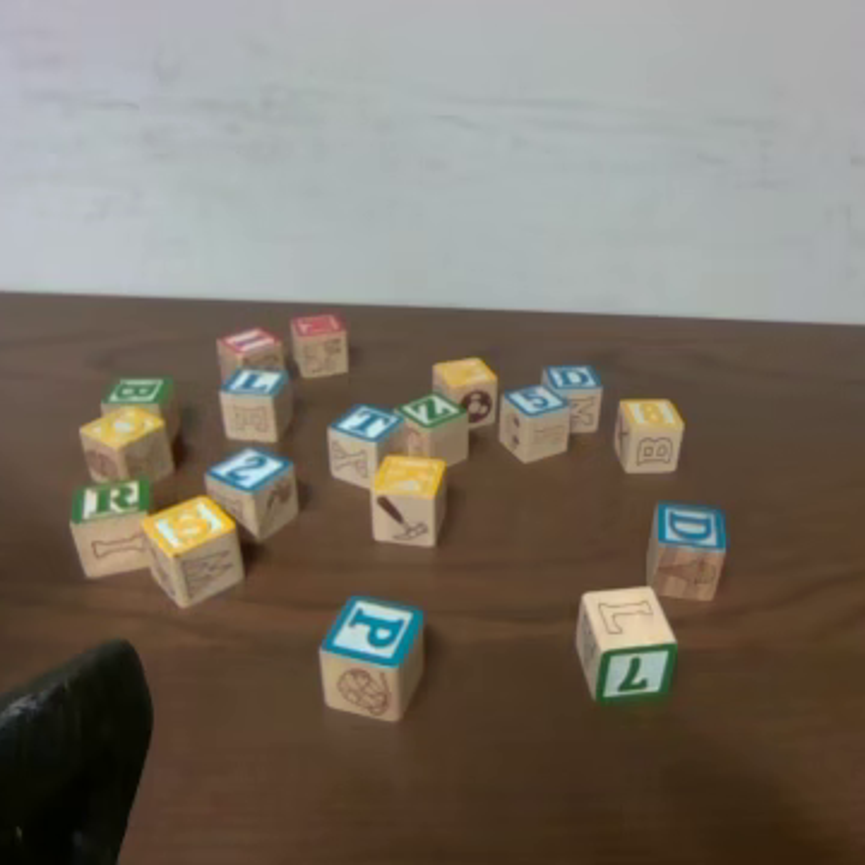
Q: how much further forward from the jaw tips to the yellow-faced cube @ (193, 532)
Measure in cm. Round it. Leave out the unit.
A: 20
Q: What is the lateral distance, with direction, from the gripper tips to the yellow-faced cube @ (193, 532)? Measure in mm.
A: left 142
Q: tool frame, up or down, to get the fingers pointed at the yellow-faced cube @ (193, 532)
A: down
